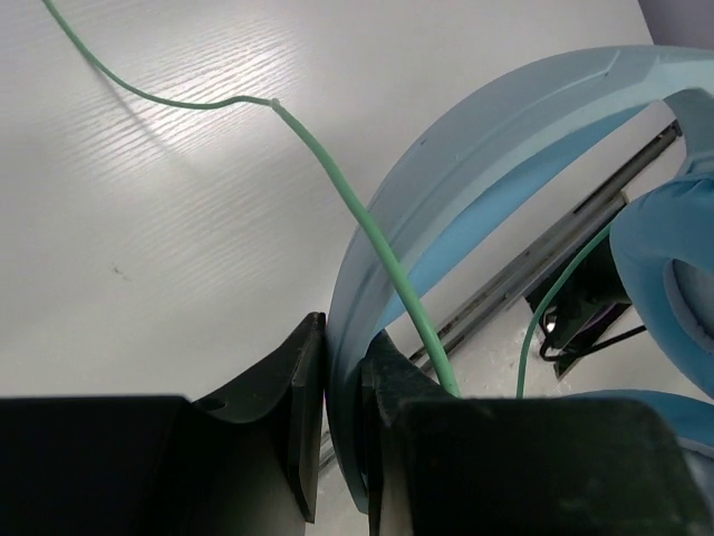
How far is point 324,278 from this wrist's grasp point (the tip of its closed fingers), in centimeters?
21.6

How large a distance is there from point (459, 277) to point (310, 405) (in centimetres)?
34.6

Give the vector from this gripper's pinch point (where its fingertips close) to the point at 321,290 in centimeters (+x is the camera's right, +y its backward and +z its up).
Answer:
(-2.6, -21.3, 0.3)

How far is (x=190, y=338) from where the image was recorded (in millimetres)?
319

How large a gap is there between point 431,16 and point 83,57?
0.30 metres

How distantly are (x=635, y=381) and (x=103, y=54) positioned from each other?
0.64 metres

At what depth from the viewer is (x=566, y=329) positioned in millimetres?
476

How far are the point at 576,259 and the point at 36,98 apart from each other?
0.50m

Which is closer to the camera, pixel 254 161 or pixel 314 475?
pixel 314 475

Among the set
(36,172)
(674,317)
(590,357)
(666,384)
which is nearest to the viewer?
(674,317)

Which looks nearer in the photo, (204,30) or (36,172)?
(36,172)

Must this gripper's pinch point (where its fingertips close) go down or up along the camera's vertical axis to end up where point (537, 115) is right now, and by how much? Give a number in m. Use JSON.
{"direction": "up", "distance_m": 0.050}

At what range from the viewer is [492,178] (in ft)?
0.30

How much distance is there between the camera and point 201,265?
323 millimetres

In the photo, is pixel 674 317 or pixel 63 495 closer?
pixel 63 495

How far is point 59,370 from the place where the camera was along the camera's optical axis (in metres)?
0.28

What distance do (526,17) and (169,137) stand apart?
39.4cm

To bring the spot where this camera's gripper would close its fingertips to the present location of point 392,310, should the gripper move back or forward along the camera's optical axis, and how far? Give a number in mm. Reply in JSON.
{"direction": "back", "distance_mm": 43}

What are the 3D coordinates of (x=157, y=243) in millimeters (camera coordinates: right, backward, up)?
(-144, -310, 22)

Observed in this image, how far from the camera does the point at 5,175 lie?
0.27 meters

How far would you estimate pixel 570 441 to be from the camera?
0.03 meters

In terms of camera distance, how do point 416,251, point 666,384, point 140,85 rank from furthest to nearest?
point 666,384, point 140,85, point 416,251

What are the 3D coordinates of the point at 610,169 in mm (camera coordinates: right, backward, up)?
(303, -523, 127)

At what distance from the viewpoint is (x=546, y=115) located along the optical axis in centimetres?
9.1

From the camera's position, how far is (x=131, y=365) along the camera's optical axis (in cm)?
30.2

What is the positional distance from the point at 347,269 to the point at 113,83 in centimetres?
28.5

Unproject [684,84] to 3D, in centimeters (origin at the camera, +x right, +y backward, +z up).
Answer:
(7.1, -9.5, 4.2)
